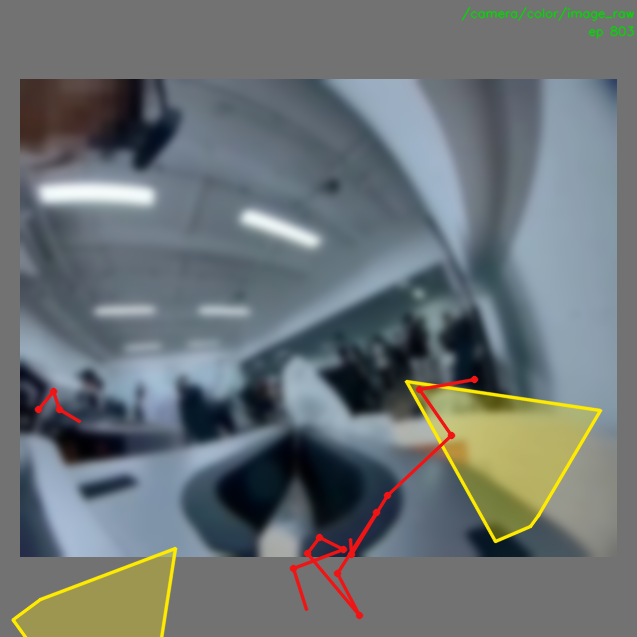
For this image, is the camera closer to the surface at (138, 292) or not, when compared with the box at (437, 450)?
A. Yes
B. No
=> B
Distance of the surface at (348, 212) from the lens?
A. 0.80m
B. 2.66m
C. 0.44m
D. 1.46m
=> B
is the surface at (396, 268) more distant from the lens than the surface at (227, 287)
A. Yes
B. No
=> B
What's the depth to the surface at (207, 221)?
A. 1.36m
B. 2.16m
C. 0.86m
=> B
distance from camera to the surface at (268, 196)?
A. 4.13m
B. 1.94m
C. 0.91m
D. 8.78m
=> B
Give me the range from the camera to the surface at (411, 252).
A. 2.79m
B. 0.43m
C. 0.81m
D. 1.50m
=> A
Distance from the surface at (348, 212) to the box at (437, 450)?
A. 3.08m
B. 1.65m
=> A
